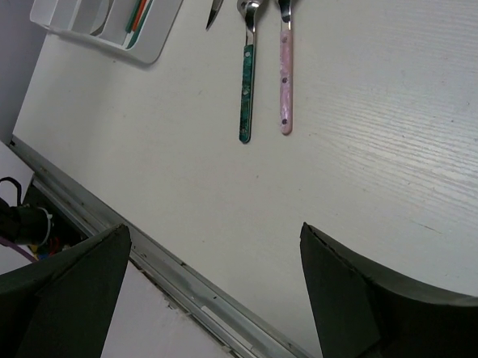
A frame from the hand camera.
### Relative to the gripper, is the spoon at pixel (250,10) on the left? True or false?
false

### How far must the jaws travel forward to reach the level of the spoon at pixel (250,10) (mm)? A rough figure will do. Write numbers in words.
three hundred twenty-eight millimetres

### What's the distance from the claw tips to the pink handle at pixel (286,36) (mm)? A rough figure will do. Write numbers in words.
two hundred eighty-three millimetres

